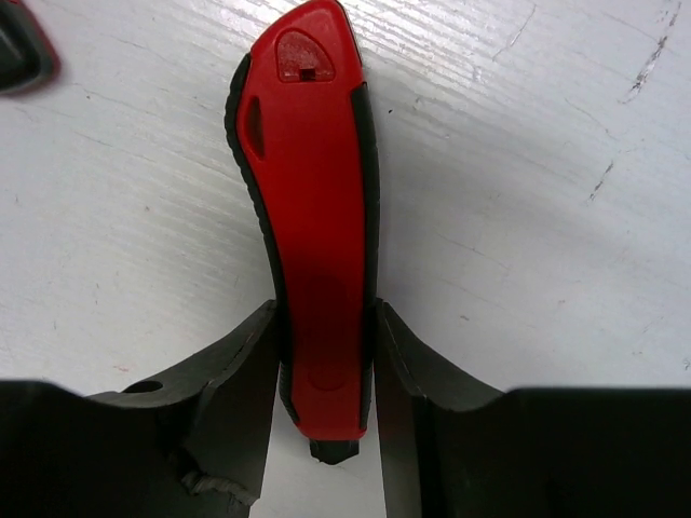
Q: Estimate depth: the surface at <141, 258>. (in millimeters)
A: 146 millimeters
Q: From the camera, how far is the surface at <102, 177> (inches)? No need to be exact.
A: 5 inches
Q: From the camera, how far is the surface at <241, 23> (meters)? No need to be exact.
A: 0.12 meters
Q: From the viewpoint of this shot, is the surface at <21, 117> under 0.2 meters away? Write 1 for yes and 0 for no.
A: 1
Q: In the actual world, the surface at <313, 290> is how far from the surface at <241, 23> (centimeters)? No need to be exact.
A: 8 centimeters
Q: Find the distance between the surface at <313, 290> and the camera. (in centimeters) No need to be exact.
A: 13 centimeters
